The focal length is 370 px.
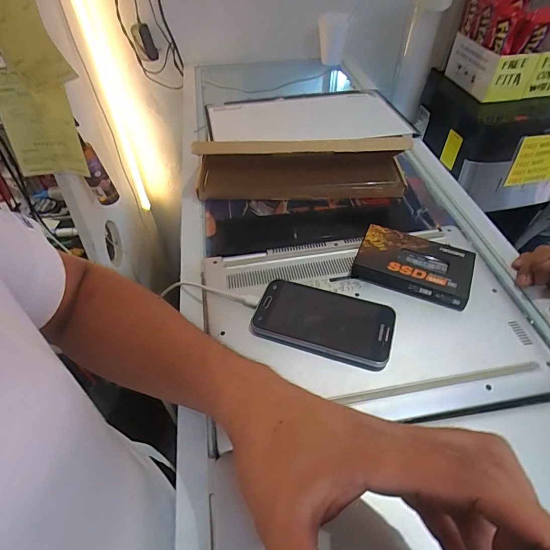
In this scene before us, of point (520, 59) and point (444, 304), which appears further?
point (520, 59)

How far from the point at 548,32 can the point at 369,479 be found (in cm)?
92.6

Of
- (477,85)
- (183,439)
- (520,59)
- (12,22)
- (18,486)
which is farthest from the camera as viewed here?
(477,85)

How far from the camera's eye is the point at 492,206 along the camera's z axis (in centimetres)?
88.8

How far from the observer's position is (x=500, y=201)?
876 millimetres

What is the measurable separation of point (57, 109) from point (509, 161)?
858 mm

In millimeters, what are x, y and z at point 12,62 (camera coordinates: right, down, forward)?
(-318, -257, 446)

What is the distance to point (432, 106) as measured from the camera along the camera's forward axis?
869 mm

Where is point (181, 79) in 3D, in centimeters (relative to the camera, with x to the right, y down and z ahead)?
(-20.7, -43.2, 81.3)

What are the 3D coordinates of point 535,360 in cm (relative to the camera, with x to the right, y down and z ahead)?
(23.2, 7.6, 32.8)

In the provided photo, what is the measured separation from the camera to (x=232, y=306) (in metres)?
0.379

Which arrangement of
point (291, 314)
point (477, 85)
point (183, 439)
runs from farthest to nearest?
point (477, 85)
point (291, 314)
point (183, 439)

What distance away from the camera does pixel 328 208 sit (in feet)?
1.637

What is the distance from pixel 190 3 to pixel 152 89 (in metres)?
0.248

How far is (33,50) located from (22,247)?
0.287 metres

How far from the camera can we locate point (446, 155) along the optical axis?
87.6cm

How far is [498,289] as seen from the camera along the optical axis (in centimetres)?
38.5

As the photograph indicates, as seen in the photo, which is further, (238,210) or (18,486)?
(238,210)

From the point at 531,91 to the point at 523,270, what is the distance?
62.9 centimetres

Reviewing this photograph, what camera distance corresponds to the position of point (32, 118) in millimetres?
506

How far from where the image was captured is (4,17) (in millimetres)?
408

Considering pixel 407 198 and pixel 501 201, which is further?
pixel 501 201

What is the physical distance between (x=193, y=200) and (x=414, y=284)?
306 mm
